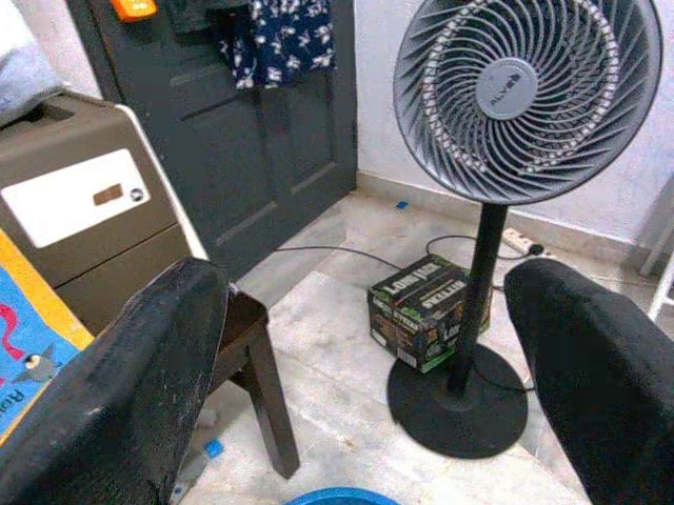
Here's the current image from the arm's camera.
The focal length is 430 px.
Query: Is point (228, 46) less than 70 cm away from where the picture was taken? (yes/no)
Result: No
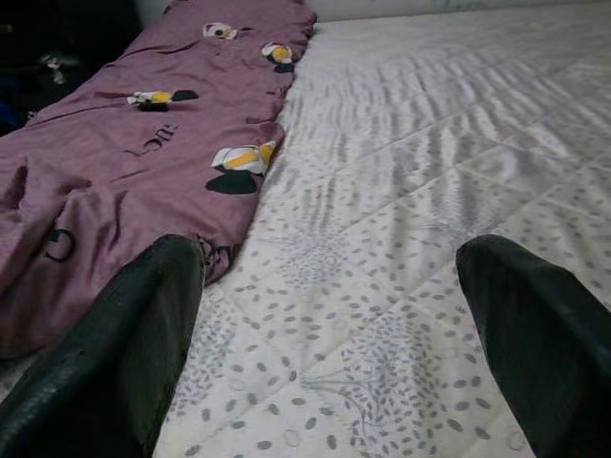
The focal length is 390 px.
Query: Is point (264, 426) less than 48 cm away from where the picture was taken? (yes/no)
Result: Yes
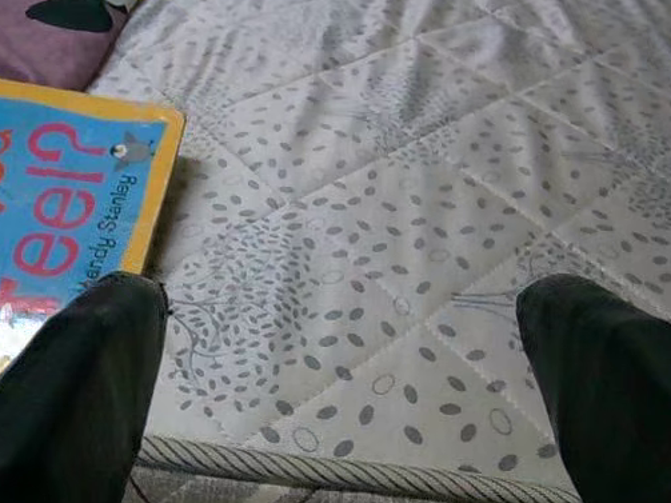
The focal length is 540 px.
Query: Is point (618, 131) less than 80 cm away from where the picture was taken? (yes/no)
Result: Yes
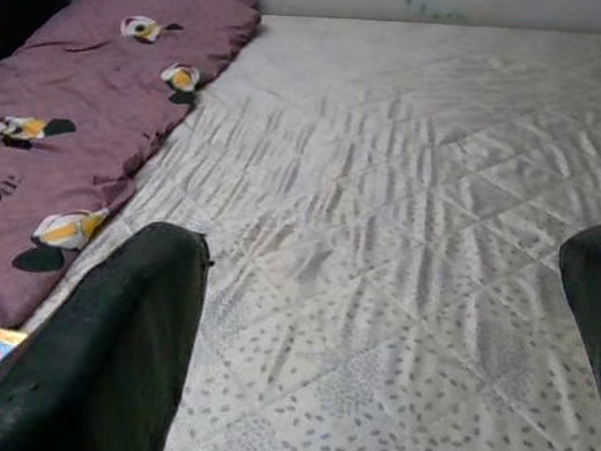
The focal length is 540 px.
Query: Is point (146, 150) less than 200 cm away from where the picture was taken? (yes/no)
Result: Yes
